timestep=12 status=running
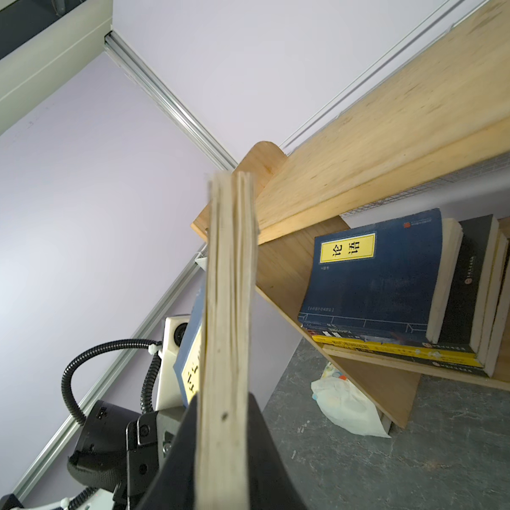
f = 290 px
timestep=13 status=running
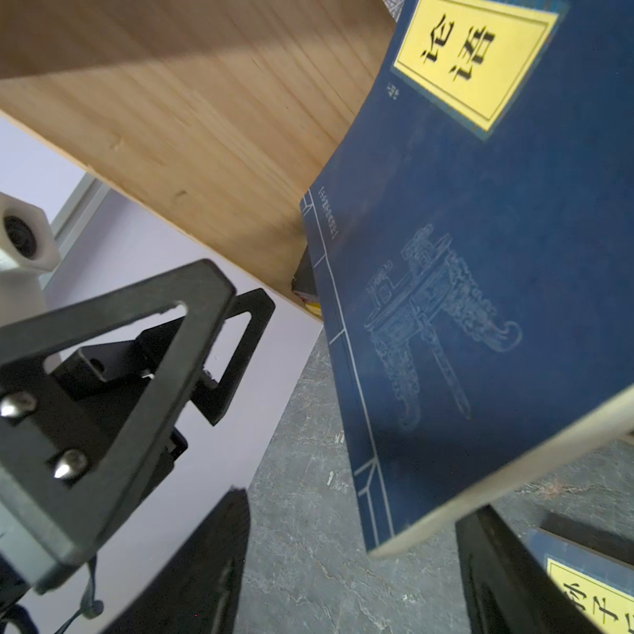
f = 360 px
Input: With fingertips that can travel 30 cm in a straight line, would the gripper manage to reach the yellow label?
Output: Yep.
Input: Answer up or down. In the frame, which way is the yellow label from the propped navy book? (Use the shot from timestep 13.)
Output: up
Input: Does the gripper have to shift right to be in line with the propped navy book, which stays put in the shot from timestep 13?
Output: Yep.
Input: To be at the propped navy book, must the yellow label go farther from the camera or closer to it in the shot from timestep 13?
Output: closer
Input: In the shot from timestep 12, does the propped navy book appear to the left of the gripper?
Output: Nope.
